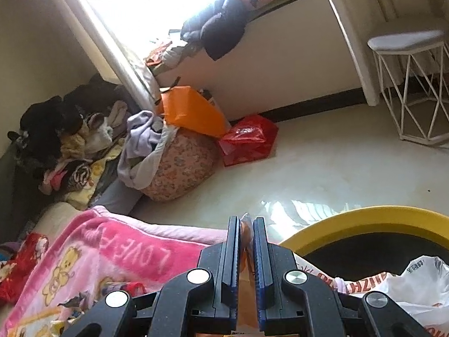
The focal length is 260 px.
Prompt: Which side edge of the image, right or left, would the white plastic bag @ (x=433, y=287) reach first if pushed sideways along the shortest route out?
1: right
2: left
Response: 1: right

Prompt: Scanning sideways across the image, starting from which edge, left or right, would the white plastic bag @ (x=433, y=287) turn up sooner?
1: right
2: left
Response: 1: right

